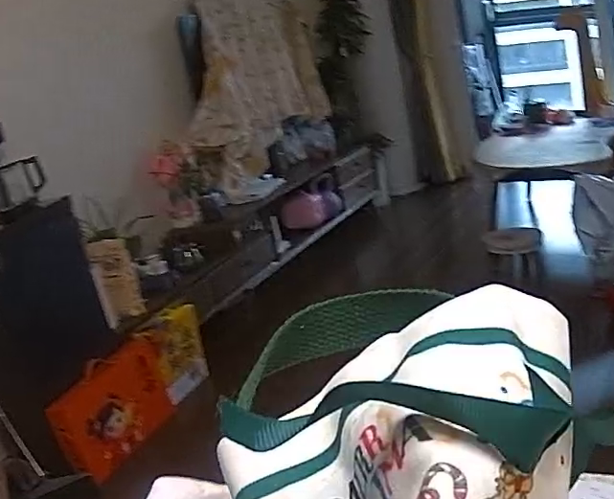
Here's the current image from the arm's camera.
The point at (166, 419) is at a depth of 252.4 centimetres.
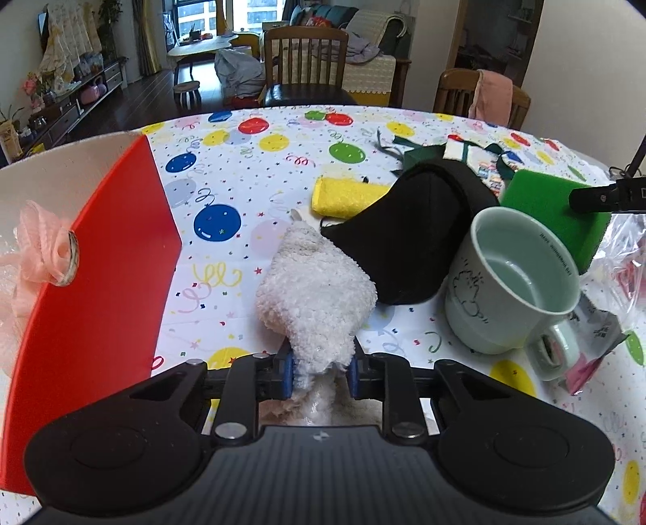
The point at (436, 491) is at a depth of 3.7 centimetres.
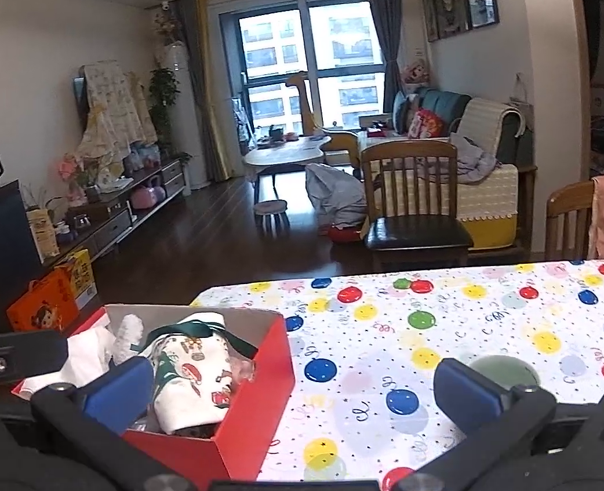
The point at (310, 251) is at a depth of 277.7 centimetres.
